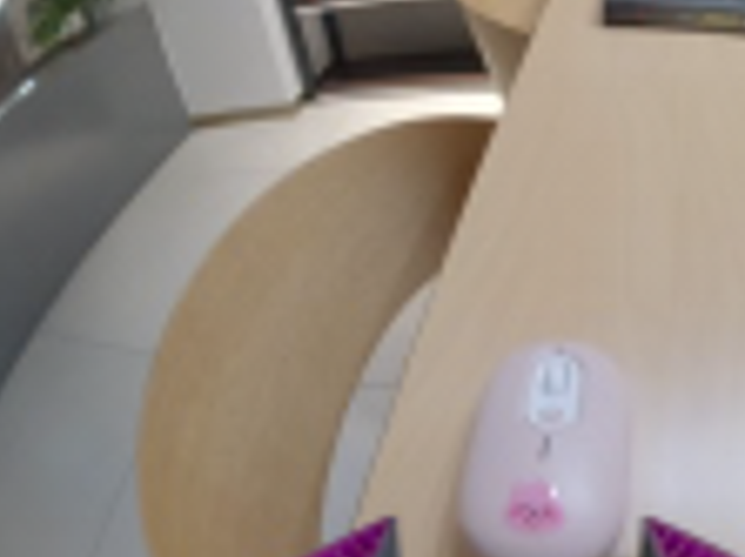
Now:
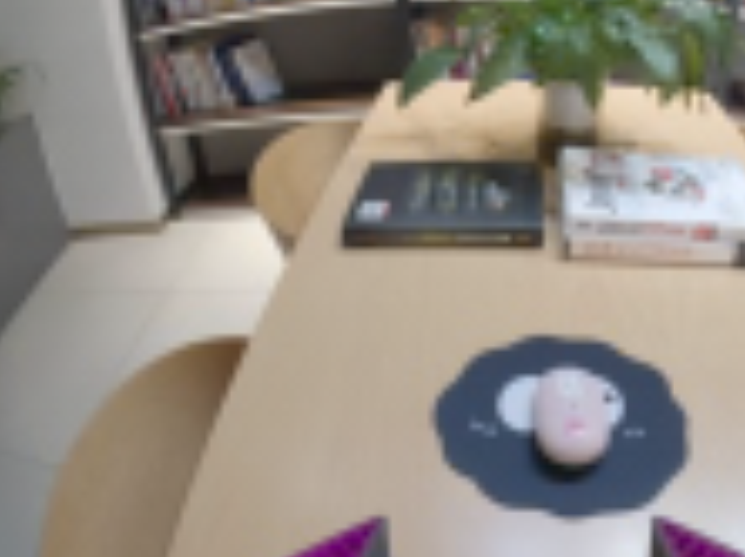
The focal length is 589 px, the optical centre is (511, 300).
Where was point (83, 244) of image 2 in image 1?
[206, 132]
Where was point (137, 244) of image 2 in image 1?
[269, 129]
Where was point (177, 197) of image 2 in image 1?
[314, 81]
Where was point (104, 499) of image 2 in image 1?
[263, 325]
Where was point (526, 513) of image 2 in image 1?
out of view
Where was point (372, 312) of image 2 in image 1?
[669, 79]
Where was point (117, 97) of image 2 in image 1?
out of view
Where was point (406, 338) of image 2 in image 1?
[726, 105]
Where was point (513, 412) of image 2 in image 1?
out of view
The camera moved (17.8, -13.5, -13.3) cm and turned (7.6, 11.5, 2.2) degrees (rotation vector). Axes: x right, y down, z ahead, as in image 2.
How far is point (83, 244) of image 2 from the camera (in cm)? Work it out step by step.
Same point in image 1: (206, 132)
Lens distortion: too large to triangulate
Estimated depth ≈ 215.8 cm
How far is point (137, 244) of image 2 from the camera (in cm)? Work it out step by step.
Same point in image 1: (269, 129)
Lens distortion: too large to triangulate
Estimated depth ≈ 214.8 cm
